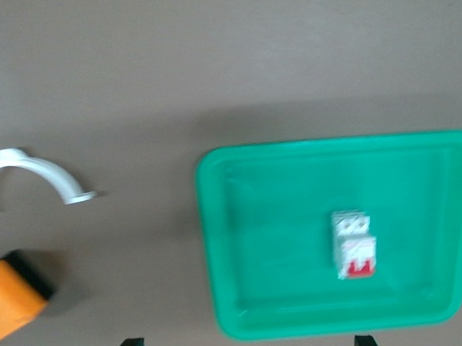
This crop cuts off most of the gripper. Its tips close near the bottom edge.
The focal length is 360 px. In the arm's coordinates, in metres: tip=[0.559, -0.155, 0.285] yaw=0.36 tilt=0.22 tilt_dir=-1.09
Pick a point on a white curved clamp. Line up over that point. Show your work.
White curved clamp: pixel (12, 157)
Spot straight below the gripper: (255, 185)
Gap right in the picture ≈ -0.274 m
Gap up in the picture ≈ 0.044 m
Picture right, in the arm's axes = (cos(yaw), sin(yaw)) = (cos(0.36), sin(0.36)) = (0.936, 0.352)
Picture up, in the arm's axes = (-sin(yaw), cos(yaw)) = (-0.352, 0.936)
Move = gap right · picture right + gap up · picture up = -0.274 · (0.936, 0.352) + 0.044 · (-0.352, 0.936) = (-0.272, -0.055) m
New position = tip + move = (0.559, -0.155) + (-0.272, -0.055) = (0.287, -0.210) m
Distance to move = √((-0.272)² + (-0.055)²) = 0.278 m
Lined up already (within 0.02 m)? 0.278 ≥ 0.02, so no
